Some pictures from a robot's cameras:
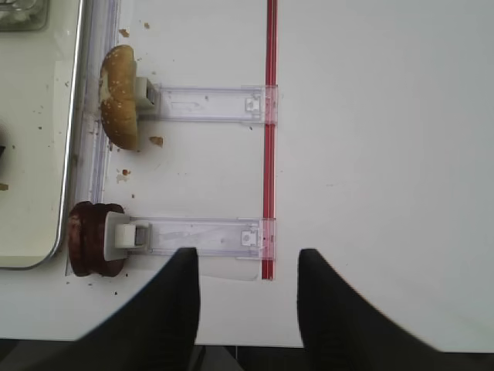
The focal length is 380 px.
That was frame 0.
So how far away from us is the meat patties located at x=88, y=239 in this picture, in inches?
around 11.8 inches
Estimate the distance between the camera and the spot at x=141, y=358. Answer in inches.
around 2.5 inches
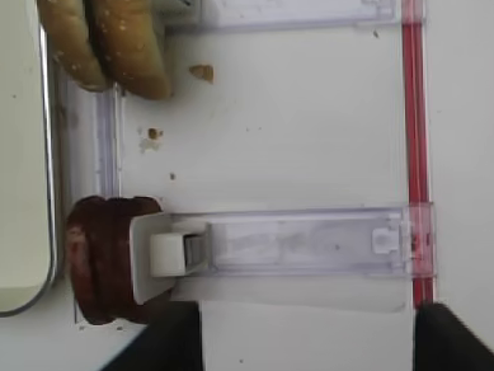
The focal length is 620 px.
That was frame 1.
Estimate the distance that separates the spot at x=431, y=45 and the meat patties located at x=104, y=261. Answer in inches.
around 7.5 inches
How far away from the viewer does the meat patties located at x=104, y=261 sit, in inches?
around 11.2 inches
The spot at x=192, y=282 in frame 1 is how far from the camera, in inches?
around 13.2 inches
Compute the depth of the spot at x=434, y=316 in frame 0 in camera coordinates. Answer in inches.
around 13.5 inches
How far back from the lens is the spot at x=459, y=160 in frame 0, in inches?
around 14.4 inches
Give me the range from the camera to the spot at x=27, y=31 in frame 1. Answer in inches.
around 13.7 inches
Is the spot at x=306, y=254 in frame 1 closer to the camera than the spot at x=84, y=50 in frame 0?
yes
